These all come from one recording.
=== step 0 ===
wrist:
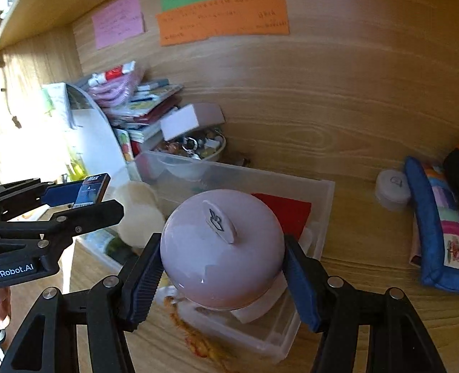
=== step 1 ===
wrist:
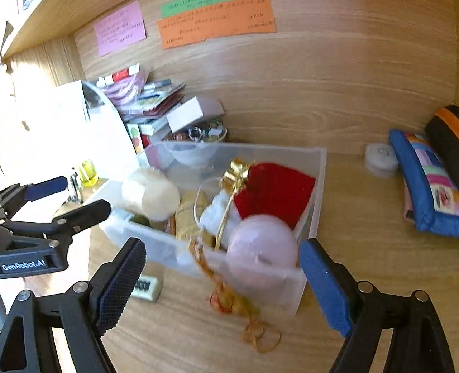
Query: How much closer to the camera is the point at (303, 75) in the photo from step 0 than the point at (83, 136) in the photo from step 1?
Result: 119mm.
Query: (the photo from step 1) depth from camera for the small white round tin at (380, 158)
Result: 285mm.
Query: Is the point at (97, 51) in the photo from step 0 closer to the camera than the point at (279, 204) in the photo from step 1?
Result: No.
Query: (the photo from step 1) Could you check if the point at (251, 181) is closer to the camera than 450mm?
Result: Yes.
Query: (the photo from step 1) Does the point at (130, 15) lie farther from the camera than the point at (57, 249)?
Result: Yes.
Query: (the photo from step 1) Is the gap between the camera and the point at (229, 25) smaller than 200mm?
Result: No.
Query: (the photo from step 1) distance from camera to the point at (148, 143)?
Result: 350mm.
